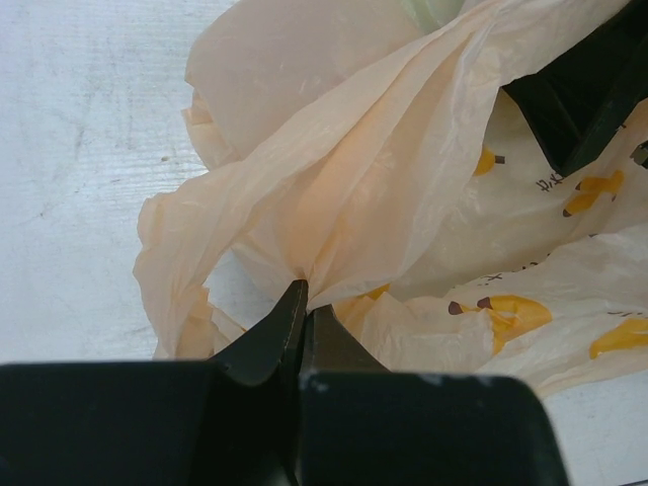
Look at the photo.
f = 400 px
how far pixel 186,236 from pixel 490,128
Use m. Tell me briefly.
approx 0.212m
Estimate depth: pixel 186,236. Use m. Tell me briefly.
Maybe 0.161m.
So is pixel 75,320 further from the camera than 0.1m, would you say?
Yes.
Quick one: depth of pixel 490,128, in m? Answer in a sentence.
It's 0.266m away.
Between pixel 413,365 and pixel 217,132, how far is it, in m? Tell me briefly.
~0.182m
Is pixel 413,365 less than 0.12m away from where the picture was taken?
No.
